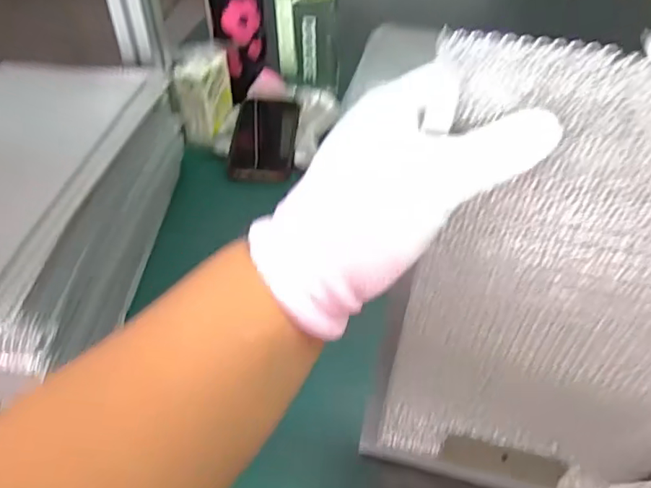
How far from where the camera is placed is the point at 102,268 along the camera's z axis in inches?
20.00

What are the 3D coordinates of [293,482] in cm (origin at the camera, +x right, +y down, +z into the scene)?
(-2.6, 19.0, 43.6)

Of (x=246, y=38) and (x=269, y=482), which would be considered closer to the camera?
(x=269, y=482)

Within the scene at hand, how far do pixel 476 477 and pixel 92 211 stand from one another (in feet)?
1.274

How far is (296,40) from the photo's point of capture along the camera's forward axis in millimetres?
748

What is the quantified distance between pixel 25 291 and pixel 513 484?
39.0 centimetres

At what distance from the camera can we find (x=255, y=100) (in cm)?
82.6

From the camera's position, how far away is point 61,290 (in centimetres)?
43.9

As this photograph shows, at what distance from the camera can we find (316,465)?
1.435ft

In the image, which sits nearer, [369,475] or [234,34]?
[369,475]

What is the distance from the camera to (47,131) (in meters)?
0.728

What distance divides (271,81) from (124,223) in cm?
35.7

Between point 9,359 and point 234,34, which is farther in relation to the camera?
point 234,34

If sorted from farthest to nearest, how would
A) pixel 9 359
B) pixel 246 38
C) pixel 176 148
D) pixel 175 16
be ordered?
pixel 175 16, pixel 246 38, pixel 176 148, pixel 9 359

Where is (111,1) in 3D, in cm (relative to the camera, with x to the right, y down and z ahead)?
(-23.6, -26.7, 60.4)

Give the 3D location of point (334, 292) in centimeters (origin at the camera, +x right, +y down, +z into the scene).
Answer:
(0.4, 2.0, 22.2)

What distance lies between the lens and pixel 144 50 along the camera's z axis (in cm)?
63.7

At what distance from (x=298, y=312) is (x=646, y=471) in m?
0.293

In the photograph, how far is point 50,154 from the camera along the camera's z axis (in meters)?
0.730

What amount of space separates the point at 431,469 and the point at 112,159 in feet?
1.276

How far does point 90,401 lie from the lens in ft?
0.668

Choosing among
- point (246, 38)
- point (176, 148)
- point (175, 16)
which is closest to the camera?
point (176, 148)

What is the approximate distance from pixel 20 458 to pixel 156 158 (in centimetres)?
45.5
